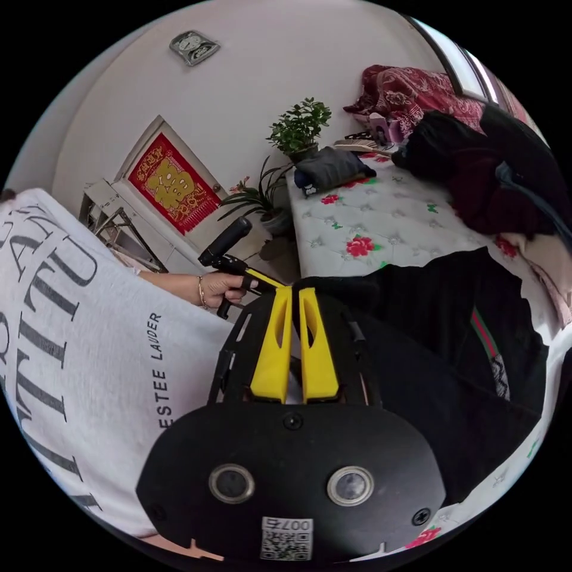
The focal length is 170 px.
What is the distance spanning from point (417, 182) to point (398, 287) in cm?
62.5

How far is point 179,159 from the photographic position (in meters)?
1.19

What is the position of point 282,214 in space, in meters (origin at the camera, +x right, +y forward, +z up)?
(-0.048, 1.568, 0.771)

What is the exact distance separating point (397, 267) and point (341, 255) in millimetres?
186

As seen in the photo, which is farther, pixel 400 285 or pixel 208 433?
pixel 400 285

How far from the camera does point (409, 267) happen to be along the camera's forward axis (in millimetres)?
361

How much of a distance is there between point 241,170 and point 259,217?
53.3cm

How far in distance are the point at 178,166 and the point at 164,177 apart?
21.0cm

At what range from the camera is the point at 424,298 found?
0.30 meters

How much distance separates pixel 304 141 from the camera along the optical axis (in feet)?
2.82

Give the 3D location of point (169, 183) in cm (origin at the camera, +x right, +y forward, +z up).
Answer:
(-131.2, 135.1, 120.1)

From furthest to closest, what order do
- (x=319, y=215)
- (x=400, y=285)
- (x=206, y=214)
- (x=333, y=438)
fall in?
1. (x=206, y=214)
2. (x=319, y=215)
3. (x=400, y=285)
4. (x=333, y=438)

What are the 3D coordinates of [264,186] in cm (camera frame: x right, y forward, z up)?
(-22.4, 141.5, 100.8)

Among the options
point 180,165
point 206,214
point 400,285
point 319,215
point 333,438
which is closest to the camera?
point 333,438

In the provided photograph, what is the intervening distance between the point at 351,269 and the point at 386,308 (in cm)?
16.9

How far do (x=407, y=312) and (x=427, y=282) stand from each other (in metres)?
0.09

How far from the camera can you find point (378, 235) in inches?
19.45

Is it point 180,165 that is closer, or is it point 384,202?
point 384,202

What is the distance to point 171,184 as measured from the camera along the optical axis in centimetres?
136.4

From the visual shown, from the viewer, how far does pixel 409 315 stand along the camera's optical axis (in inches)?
12.02

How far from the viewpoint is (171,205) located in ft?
5.07

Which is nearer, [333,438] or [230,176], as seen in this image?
[333,438]

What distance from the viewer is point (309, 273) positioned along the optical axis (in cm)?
54.9
